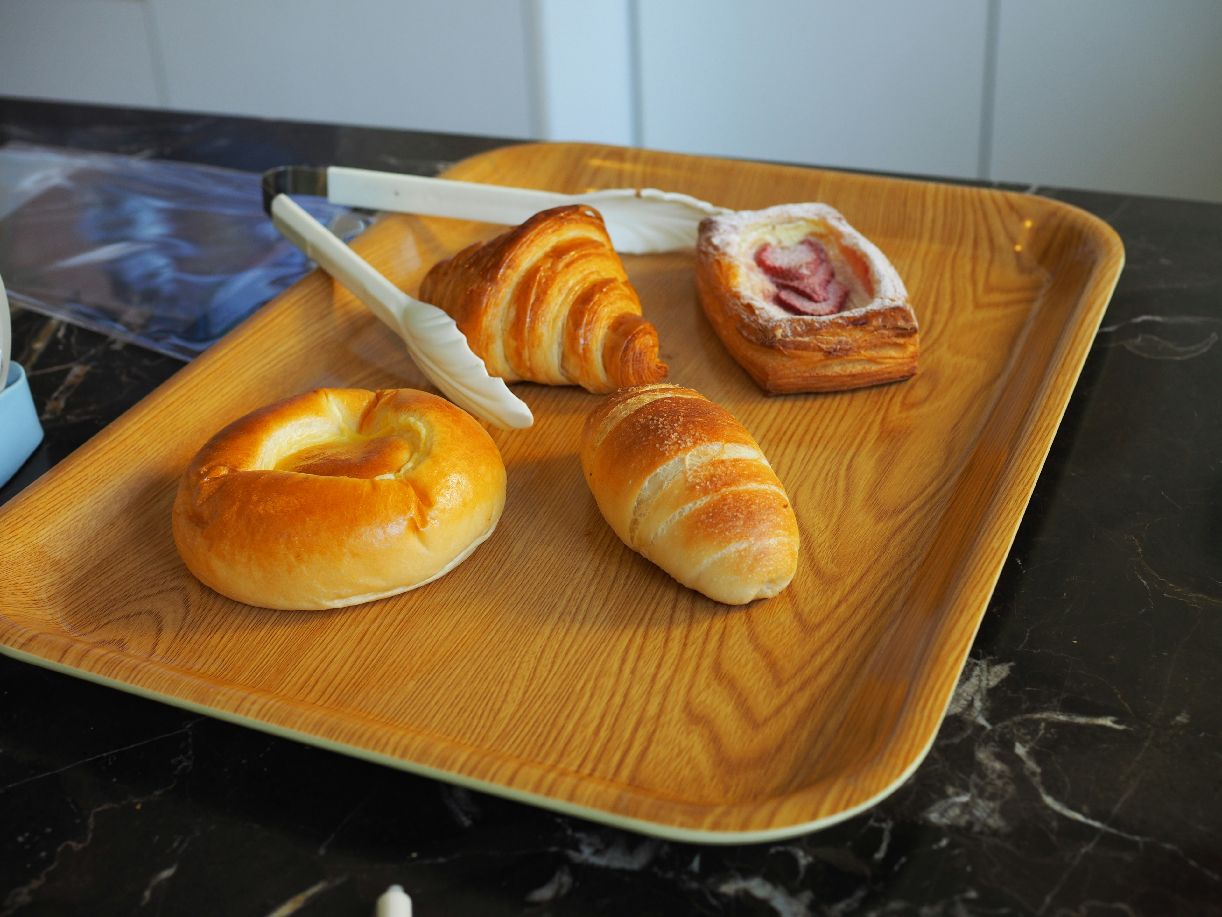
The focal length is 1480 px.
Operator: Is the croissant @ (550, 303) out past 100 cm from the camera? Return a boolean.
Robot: false
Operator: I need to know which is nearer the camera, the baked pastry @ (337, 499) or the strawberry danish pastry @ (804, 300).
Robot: the baked pastry
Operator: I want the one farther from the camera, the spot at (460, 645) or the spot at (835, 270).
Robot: the spot at (835, 270)
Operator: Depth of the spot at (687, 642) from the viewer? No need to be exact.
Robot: roughly 46 cm
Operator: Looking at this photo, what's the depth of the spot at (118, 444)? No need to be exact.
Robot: roughly 52 cm
